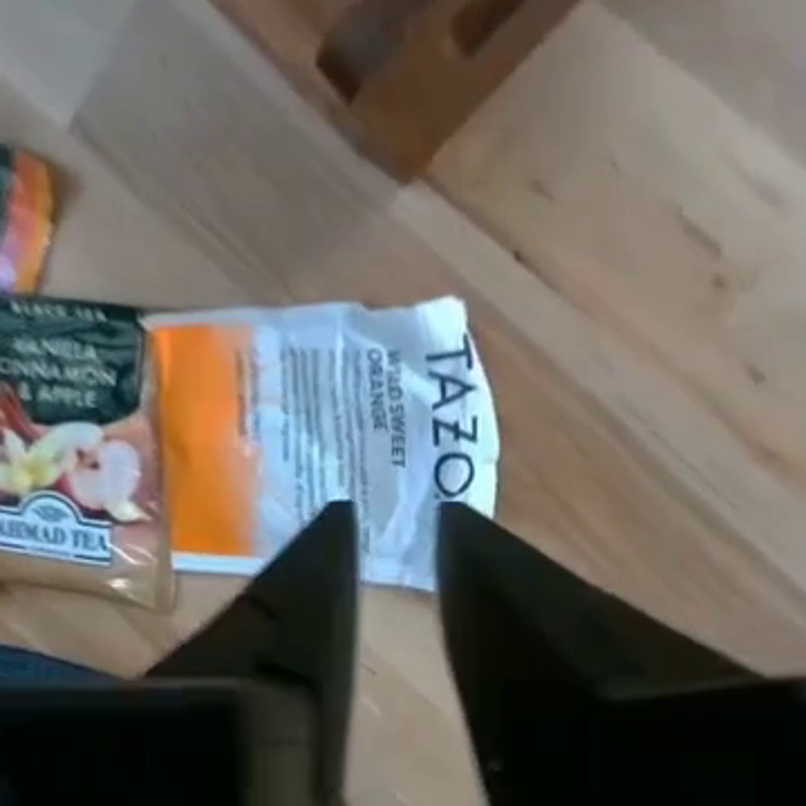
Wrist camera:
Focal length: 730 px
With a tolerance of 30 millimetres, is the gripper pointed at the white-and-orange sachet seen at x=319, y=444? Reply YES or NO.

YES

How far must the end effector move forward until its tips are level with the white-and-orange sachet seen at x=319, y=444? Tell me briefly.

50 millimetres along the approach axis.

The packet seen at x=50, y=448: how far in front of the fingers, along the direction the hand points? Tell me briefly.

65 millimetres more.

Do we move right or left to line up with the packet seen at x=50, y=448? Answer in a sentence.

I'm going with left.

